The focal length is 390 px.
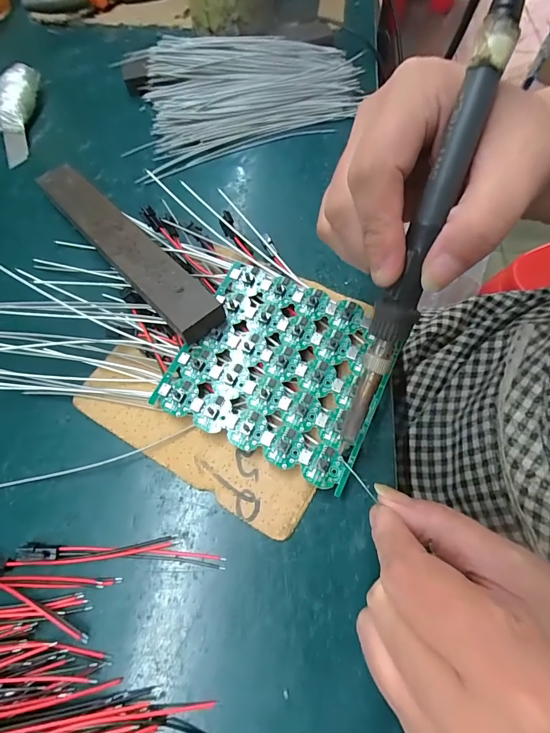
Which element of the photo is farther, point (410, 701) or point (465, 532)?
point (465, 532)

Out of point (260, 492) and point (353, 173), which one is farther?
point (260, 492)

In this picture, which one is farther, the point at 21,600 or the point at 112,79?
the point at 112,79

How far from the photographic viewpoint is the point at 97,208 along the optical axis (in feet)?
0.918

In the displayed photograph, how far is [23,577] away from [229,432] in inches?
4.90

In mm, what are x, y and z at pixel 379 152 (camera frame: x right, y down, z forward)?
(39, -80, 143)

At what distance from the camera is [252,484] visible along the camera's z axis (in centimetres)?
21.0

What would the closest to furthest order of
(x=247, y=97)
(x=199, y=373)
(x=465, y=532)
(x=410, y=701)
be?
(x=410, y=701), (x=465, y=532), (x=199, y=373), (x=247, y=97)

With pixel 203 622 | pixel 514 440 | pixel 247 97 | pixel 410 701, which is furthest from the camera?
pixel 247 97

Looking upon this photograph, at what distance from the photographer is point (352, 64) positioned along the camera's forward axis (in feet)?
1.167

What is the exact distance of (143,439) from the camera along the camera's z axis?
0.733ft

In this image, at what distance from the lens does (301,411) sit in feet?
0.703

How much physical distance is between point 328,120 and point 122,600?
0.391 m

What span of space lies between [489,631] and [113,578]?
0.551 ft

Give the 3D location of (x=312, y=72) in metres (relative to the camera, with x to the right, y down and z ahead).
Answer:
(0.035, -0.270, 0.354)

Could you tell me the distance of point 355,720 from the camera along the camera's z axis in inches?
6.56

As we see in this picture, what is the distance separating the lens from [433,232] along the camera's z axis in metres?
0.154

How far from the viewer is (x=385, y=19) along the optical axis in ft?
1.934

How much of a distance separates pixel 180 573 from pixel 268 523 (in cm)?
5.0

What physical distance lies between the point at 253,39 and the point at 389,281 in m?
0.354

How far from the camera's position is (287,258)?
0.279 meters

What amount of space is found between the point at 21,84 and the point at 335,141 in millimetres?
292

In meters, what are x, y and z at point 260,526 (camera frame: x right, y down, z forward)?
(-0.008, 0.083, 0.200)
